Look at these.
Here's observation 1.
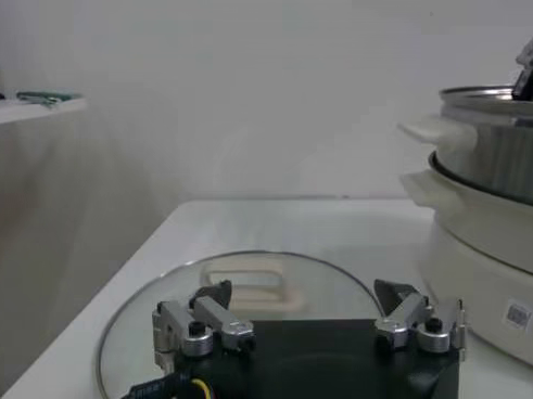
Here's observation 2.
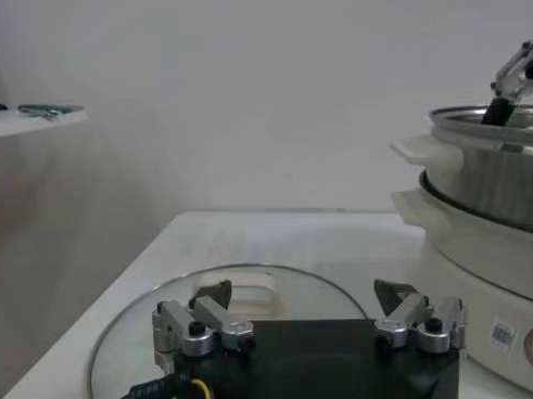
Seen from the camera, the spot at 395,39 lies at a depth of 59.5 cm.
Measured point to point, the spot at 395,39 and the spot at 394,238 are 33.7 cm apart.
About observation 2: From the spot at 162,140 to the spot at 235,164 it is 14.9 cm.
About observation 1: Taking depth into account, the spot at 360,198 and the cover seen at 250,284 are 40.1 cm apart.
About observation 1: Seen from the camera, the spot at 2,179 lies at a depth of 75.9 cm.
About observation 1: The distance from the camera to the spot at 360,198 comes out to 69.0 cm.
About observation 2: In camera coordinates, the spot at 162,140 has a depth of 69.9 cm.
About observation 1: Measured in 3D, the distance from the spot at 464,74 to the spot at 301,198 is 36.5 cm.
